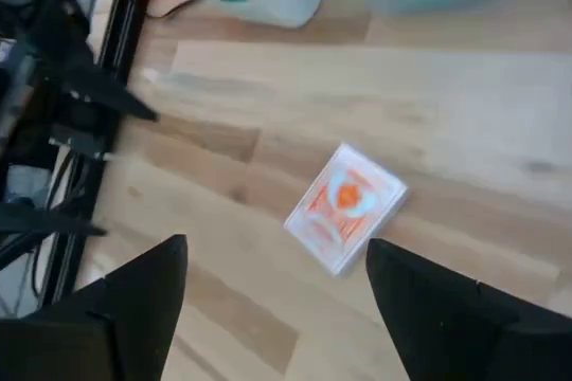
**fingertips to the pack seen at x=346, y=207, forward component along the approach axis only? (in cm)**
16.3

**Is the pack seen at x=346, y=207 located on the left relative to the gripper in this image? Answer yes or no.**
no

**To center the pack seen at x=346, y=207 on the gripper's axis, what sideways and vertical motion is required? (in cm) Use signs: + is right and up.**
(7.2, -5.5)

